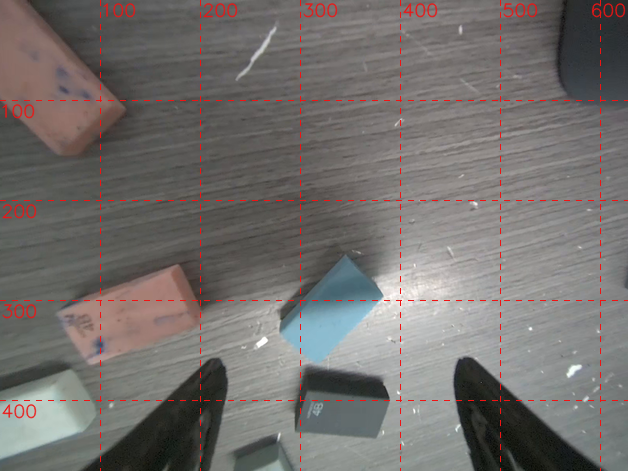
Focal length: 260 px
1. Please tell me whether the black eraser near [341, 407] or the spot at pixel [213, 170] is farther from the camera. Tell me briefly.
The black eraser near [341, 407] is further away.
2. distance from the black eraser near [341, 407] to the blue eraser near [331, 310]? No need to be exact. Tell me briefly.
0.05 metres
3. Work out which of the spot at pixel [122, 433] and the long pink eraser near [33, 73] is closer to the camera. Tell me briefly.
The long pink eraser near [33, 73].
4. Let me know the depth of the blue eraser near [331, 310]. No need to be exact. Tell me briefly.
Maybe 0.12 metres.
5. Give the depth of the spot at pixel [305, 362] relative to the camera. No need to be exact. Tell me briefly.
About 0.14 metres.
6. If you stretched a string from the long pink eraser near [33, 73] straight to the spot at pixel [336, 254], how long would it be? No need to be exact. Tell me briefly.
Straight line: 0.12 metres.
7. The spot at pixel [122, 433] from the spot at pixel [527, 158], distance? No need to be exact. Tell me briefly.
It comes to 0.23 metres.
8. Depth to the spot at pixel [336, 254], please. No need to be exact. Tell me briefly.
Estimated at 0.12 metres.
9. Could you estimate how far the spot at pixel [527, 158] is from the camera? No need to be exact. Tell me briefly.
Estimated at 0.12 metres.
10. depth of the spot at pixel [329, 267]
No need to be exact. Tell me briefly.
Roughly 0.12 metres from the viewpoint.
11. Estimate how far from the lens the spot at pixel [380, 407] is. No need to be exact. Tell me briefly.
Maybe 0.14 metres.
